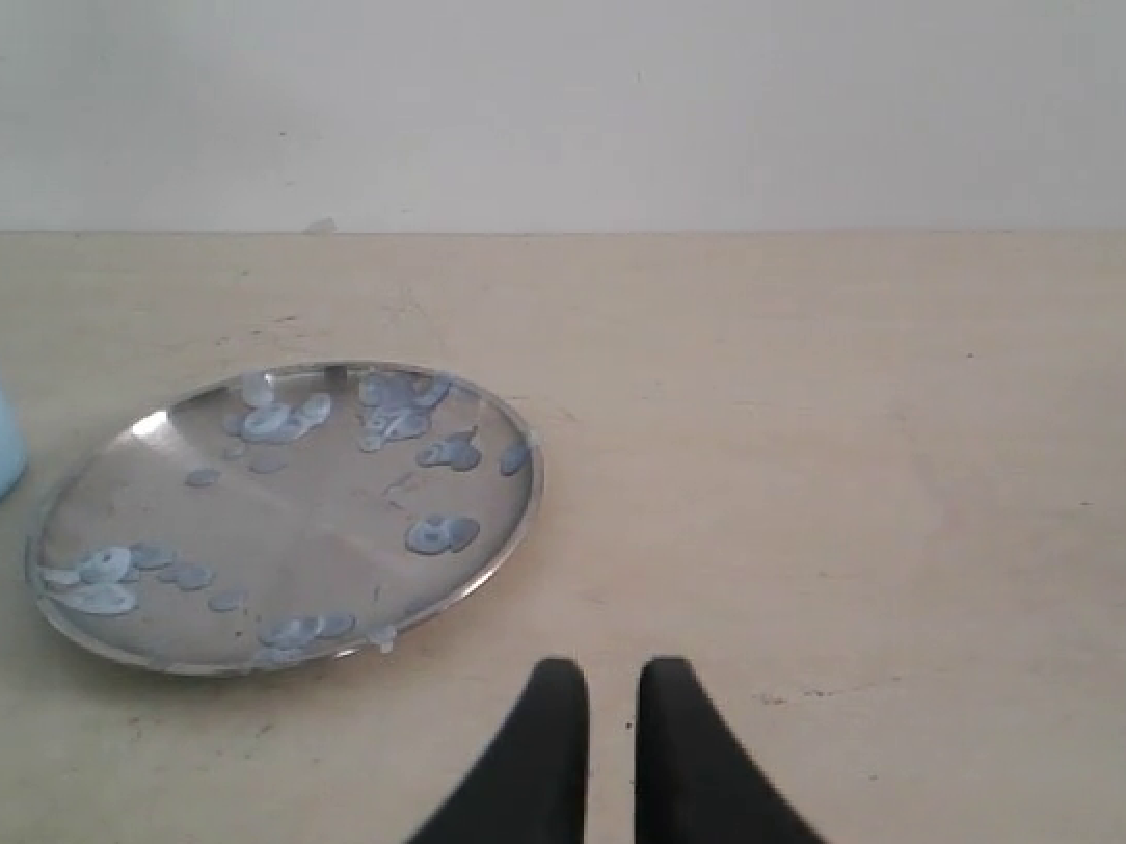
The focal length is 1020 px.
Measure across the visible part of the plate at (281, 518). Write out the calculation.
Physical span ≈ 20.1 cm
Edges: (25, 560), (542, 474)
Apparent span = √((542 - 25)² + (560 - 474)²) = 524 px
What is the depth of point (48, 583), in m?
0.389
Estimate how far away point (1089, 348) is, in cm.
53.8
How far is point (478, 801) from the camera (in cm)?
8.4
